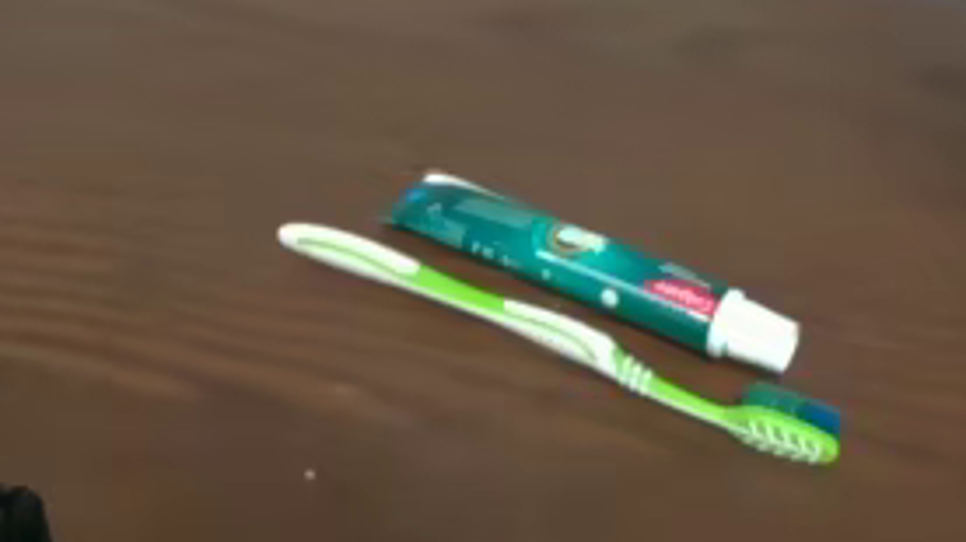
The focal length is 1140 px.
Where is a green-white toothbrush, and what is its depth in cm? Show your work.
Pixel: (782, 424)
Endpoints: (280, 242), (836, 443)
Apparent size = √((836 − 280)² + (443 − 242)²) = 591 px
True size ≈ 18.4 cm
Distance from the camera = focal length × true size ÷ apparent size = 1140 × 18.4 ÷ 591 = 35.5 cm
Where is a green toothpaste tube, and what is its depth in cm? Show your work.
Pixel: (565, 257)
Endpoints: (407, 191), (792, 351)
Apparent size = √((792 − 407)² + (351 − 191)²) = 417 px
True size ≈ 14.2 cm
Distance from the camera = focal length × true size ÷ apparent size = 1140 × 14.2 ÷ 417 = 38.8 cm
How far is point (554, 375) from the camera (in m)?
0.34
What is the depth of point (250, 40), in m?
0.49
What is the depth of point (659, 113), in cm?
47.8
